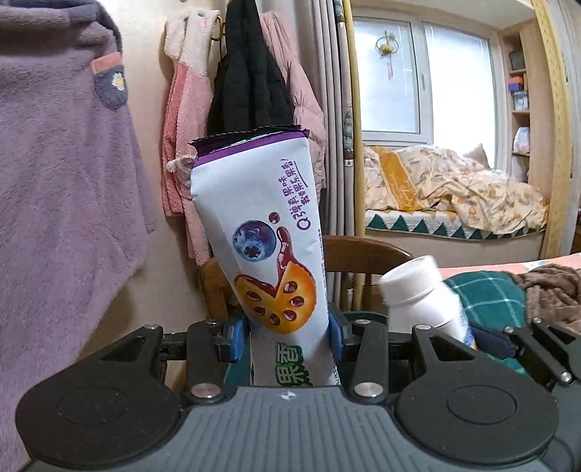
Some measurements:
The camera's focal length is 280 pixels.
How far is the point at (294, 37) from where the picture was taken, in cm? Seen from the camera, the point at (294, 37) lies at a depth of 109 cm.
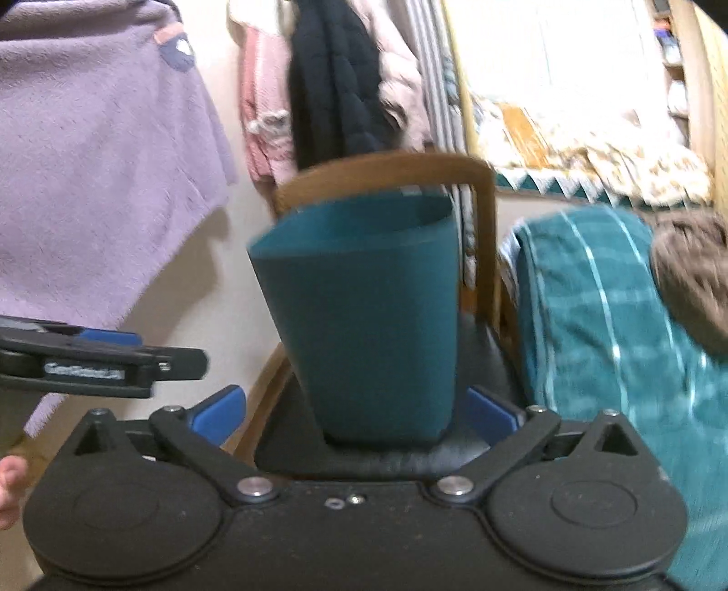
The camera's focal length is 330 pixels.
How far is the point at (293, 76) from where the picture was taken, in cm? Seen from the camera, the point at (293, 76) lies at a depth of 96 cm.
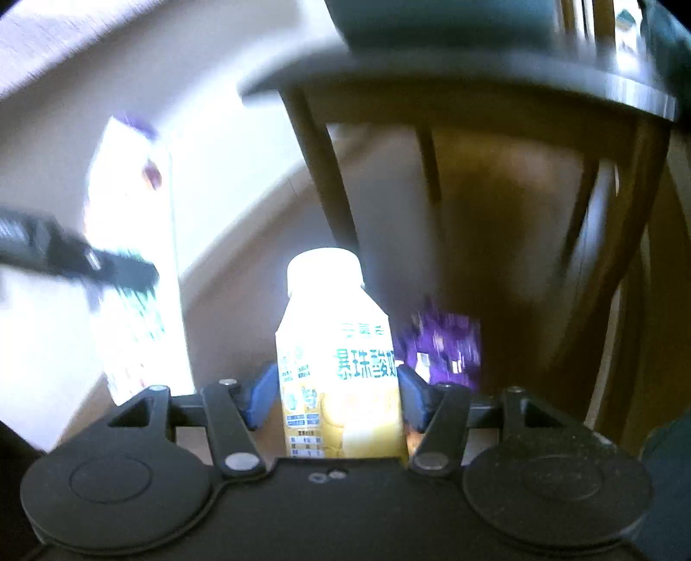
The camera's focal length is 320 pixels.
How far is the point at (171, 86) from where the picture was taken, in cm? Seen from the camera, the point at (171, 86) lies at a depth of 52 cm.
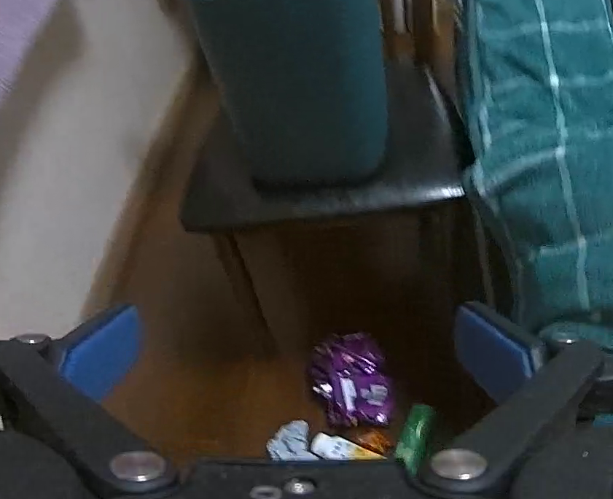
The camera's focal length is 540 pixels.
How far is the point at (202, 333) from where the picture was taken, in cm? Seen from the camera, the point at (202, 333) lies at a depth of 115 cm.
